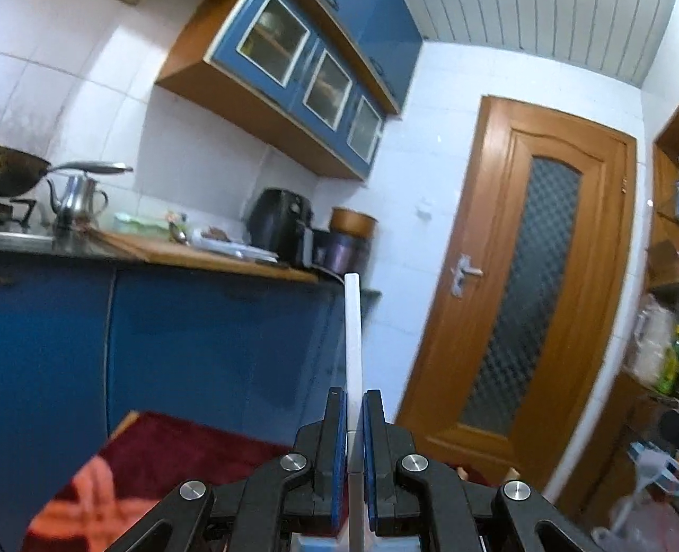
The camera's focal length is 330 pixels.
the surface at 268,96 observed depth (cm)	93
measured depth of the surface at 296,504 (cm)	6
camera range to the surface at 225,245 (cm)	93
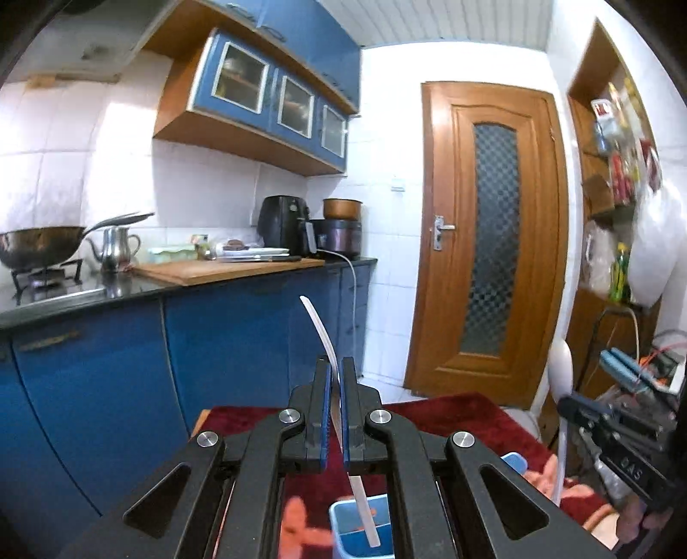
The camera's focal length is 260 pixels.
the surface at 524,281 observed depth (cm)	116
measured depth of the surface at 326,511 (cm)	23
camera range to the surface at 493,357 (cm)	128
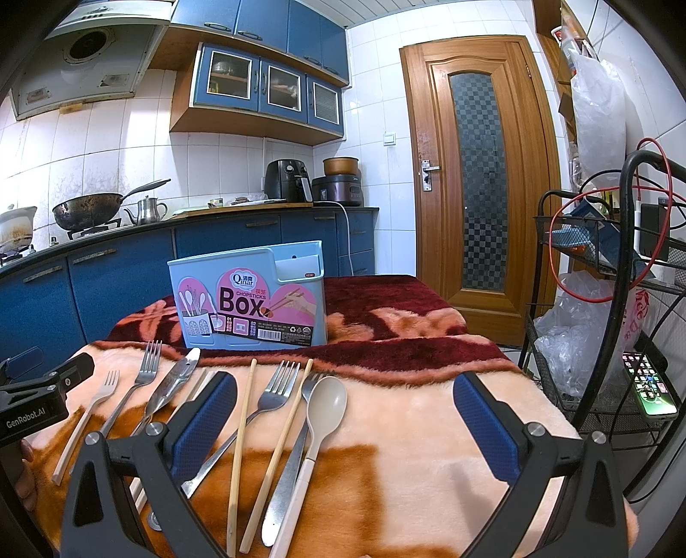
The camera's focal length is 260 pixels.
the surface at 375,367 observed depth (cm)	24
measured depth of the surface at 446,513 (cm)	9
camera range to the surface at 287,153 (cm)	158
